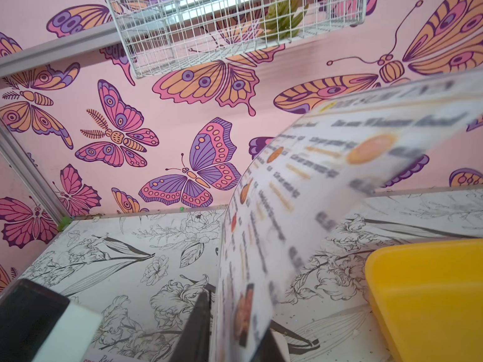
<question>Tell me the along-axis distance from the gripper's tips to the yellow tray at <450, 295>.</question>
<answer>13.5cm</answer>
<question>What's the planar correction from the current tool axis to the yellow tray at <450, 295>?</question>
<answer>right: 30.8cm / down: 17.0cm</answer>
